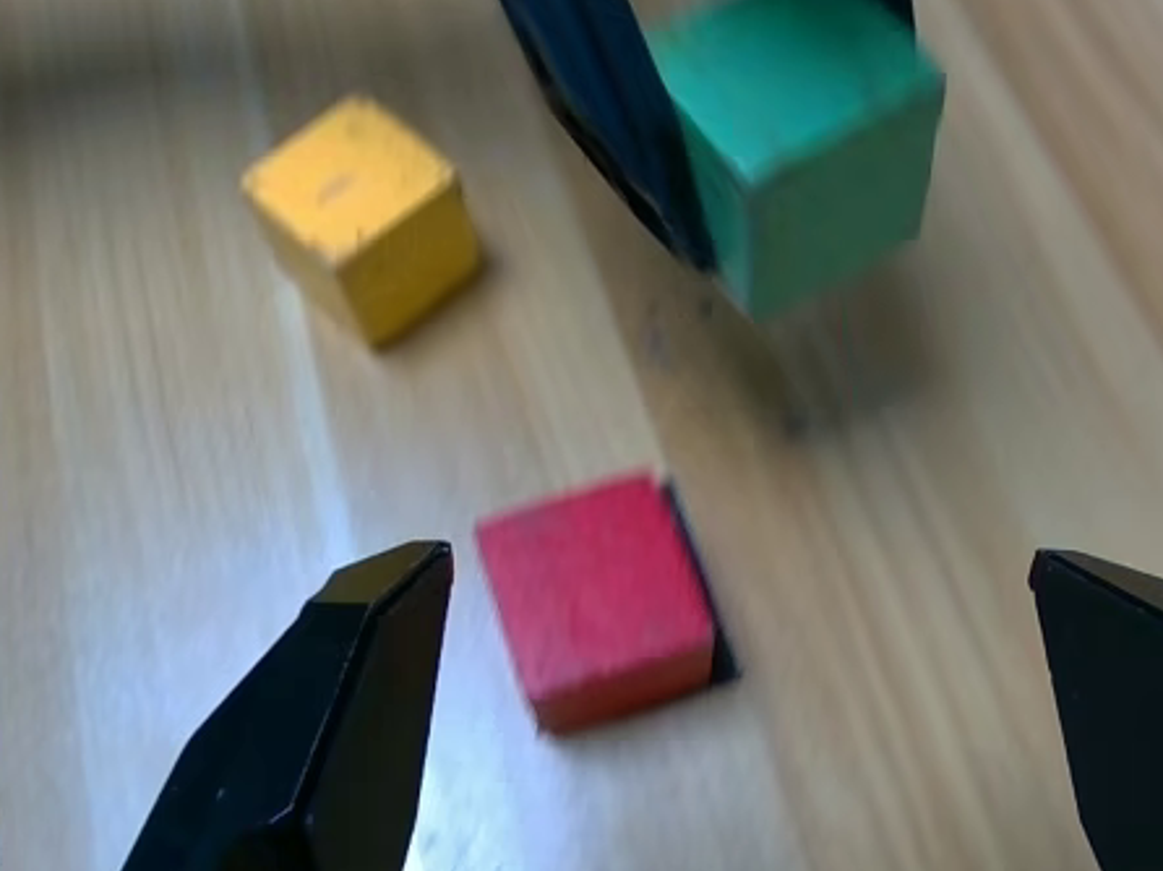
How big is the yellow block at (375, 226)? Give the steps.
True span ~ 5.5 cm
Edge pixels: (300, 132), (435, 301)
Apparent span = sqrt((435 - 300)**2 + (301 - 132)**2) = 216 px
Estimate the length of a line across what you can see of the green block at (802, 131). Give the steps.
True span ~ 4.6 cm
Edge pixels: (697, 179), (938, 71)
Apparent span = sqrt((938 - 697)**2 + (179 - 71)**2) = 264 px
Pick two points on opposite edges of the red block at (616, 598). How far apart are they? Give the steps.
True span ~ 4.1 cm
Edge pixels: (507, 631), (696, 574)
Apparent span = sqrt((696 - 507)**2 + (631 - 574)**2) = 197 px
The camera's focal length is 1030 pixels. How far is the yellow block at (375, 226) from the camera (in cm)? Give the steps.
Depth = focal length * true span / apparent span = 1030 * 5.5 / 216 = 26.2 cm
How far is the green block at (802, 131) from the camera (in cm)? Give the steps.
Depth = focal length * true span / apparent span = 1030 * 4.6 / 264 = 17.9 cm
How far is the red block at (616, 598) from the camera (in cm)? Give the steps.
Depth = focal length * true span / apparent span = 1030 * 4.1 / 197 = 21.4 cm
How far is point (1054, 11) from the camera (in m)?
0.33
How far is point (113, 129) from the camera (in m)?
0.32
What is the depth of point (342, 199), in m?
0.26
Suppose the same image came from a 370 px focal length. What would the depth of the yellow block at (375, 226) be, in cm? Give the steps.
Depth = focal length * true span / apparent span = 370 * 5.5 / 216 = 9.4 cm
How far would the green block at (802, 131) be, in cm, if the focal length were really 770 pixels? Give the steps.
Depth = focal length * true span / apparent span = 770 * 4.6 / 264 = 13.4 cm
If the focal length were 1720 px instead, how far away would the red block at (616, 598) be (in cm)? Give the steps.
Depth = focal length * true span / apparent span = 1720 * 4.1 / 197 = 35.8 cm
